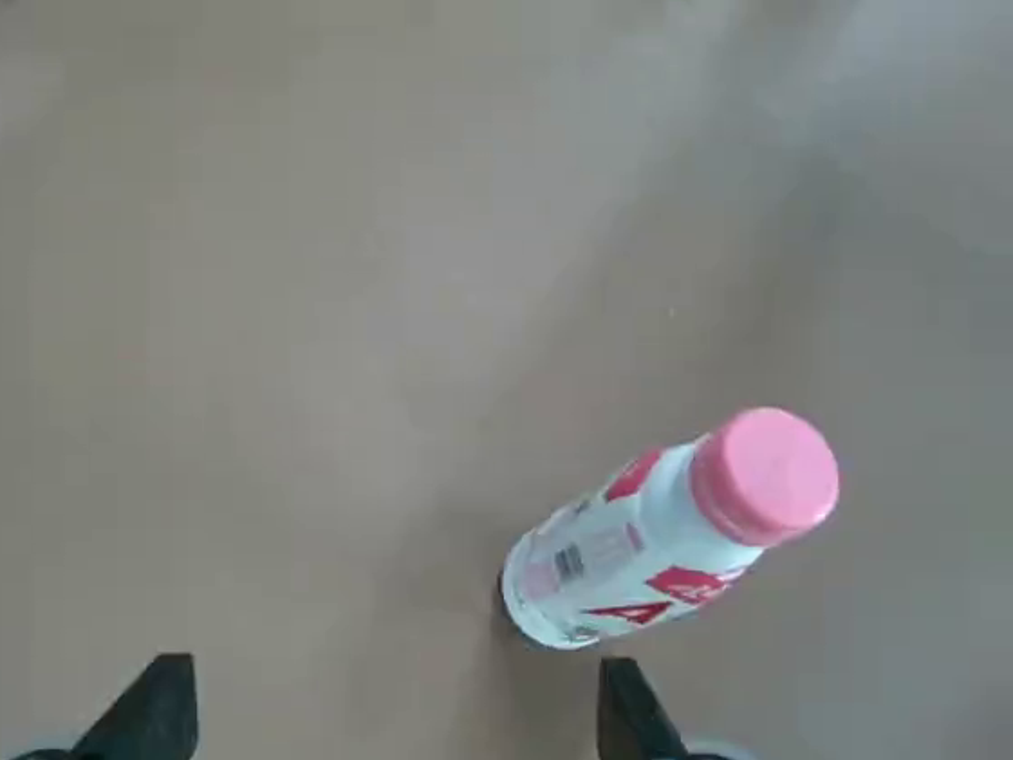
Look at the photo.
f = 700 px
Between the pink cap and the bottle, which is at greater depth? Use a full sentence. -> Of the pink cap and the bottle, the one sitting further away is the bottle.
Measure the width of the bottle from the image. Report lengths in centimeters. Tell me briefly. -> The bottle has a width of 5.7 centimetres.
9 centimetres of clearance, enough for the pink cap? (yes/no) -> Yes
